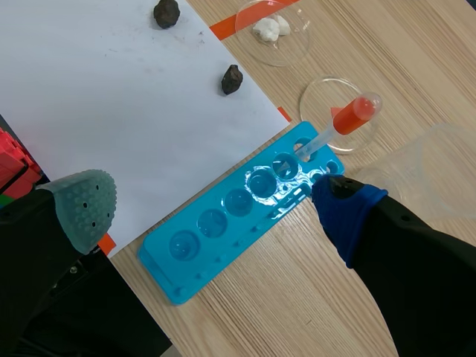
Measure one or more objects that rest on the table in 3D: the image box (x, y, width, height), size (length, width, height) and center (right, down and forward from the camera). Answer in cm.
1. blue plastic test tube rack: [139, 122, 205, 182]; [15.6, 5.0, 7.4]; [0.0, 2.7, 23.3] cm

